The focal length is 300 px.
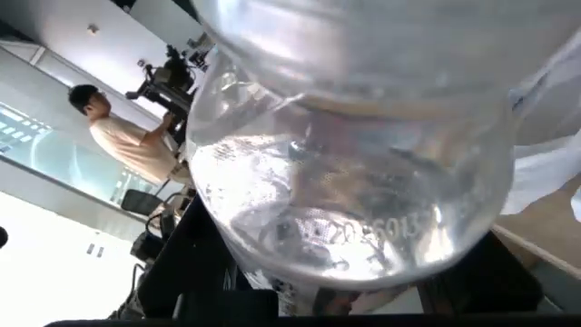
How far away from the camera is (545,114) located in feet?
1.517

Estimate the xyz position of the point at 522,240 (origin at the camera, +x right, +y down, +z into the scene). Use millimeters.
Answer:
(344, 117, 435)

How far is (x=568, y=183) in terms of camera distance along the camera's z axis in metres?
0.404

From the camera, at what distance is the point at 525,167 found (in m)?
0.409

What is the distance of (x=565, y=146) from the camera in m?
0.386

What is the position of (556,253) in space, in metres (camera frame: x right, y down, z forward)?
(0.359, 0.125, 0.395)

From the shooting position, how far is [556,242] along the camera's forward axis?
0.401m

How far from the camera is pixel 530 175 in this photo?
403mm

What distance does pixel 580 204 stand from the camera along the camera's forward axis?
0.363m

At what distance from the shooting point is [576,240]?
1.270 feet

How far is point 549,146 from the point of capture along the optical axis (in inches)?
16.36
